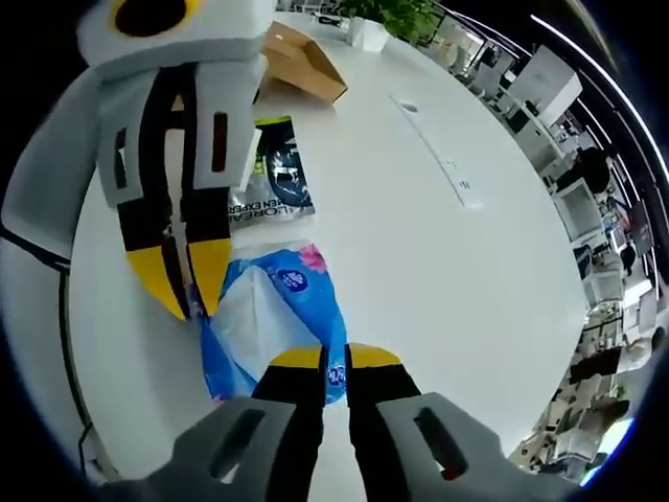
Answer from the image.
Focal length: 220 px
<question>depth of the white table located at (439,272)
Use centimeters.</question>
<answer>23.2 cm</answer>
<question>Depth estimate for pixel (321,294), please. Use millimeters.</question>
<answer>146 mm</answer>
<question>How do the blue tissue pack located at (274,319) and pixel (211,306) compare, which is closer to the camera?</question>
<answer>pixel (211,306)</answer>
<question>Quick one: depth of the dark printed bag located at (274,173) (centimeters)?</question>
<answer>22.7 cm</answer>
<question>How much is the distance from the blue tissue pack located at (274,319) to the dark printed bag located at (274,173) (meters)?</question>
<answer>0.164 m</answer>
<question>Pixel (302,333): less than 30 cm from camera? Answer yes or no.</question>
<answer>yes</answer>
